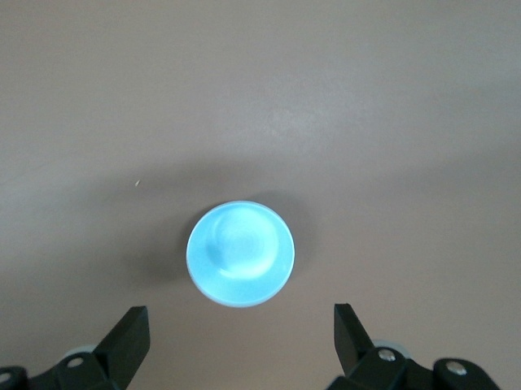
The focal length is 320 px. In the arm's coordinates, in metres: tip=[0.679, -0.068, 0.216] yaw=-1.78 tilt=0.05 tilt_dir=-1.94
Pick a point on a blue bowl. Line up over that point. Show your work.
Blue bowl: pixel (241, 248)
Where the gripper would land: (242, 222)
Offset right in the picture ≈ -0.002 m
Offset up in the picture ≈ -0.032 m
Picture right, in the arm's axes = (cos(yaw), sin(yaw)) = (cos(-1.78), sin(-1.78)) = (-0.208, -0.978)
Picture up, in the arm's axes = (-sin(yaw), cos(yaw)) = (0.978, -0.208)
Move = offset right × picture right + offset up × picture up = -0.002 × (-0.208, -0.978) + (-0.032) × (0.978, -0.208) = (-0.031, 0.009) m
New position = tip + move = (0.679, -0.068) + (-0.031, 0.009) = (0.648, -0.059) m
Distance to move = √((-0.031)² + 0.009²) = 0.032 m
Already lined up (within 0.02 m)? 0.032 ≥ 0.02, so no
